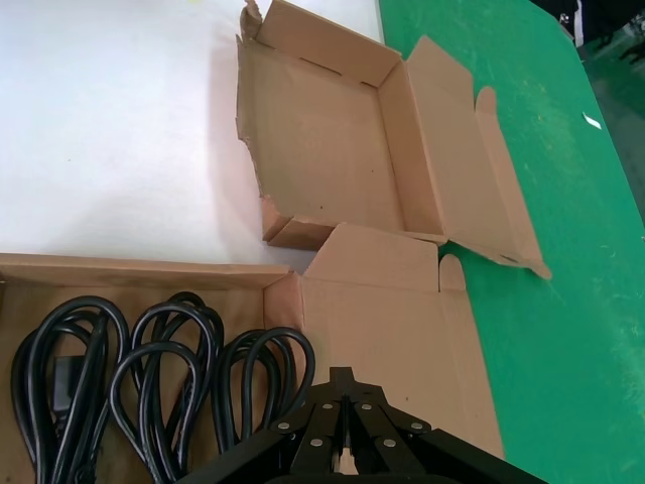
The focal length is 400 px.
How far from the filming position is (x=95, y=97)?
1.059 feet

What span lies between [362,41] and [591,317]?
1.548 ft

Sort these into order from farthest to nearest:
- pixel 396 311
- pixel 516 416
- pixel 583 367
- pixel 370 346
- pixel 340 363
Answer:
1. pixel 583 367
2. pixel 516 416
3. pixel 396 311
4. pixel 370 346
5. pixel 340 363

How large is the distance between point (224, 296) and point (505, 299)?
1.079 ft

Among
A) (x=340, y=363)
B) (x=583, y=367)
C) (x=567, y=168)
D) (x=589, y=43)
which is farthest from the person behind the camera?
(x=589, y=43)

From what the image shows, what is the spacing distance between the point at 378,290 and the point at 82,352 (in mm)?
223

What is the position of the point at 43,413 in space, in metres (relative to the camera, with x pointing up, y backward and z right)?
(-0.094, -0.215, -0.155)

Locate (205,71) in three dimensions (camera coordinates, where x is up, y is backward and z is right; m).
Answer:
(0.171, -0.388, -0.118)

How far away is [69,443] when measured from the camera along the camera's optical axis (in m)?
0.21

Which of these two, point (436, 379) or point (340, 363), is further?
point (436, 379)

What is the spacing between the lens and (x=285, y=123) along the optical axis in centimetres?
41.1

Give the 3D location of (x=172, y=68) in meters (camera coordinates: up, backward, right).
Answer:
(0.166, -0.371, -0.143)

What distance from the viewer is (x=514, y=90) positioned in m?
0.68

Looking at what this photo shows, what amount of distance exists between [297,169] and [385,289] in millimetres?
148

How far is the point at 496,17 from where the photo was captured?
76.4 centimetres

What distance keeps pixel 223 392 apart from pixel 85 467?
80 millimetres

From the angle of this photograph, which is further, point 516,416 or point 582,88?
point 582,88

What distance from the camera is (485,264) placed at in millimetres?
467

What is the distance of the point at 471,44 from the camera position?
66.5cm

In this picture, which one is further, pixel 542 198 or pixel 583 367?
pixel 542 198

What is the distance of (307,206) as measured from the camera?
0.39 metres

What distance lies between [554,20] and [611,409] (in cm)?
88.9

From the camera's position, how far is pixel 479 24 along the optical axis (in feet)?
2.33
